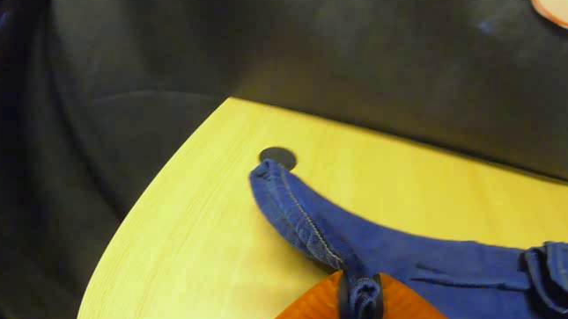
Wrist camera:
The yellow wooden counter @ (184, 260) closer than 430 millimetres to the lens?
Yes
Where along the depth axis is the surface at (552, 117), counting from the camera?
320 millimetres
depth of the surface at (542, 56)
258 millimetres
